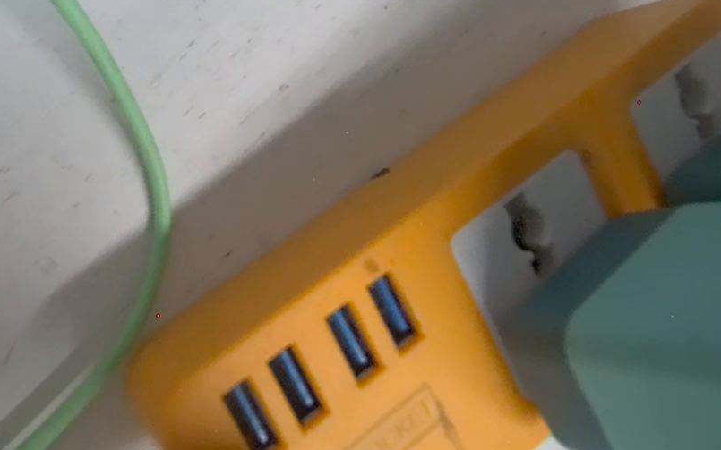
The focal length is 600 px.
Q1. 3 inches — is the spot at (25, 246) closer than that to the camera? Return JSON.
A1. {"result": false}

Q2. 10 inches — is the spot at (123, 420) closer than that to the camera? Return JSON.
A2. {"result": true}

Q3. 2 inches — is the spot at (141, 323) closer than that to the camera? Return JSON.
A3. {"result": false}

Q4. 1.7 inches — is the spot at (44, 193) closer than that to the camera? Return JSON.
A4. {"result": false}

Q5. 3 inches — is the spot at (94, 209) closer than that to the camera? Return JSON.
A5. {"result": false}

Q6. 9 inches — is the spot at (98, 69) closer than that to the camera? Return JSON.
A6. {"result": true}

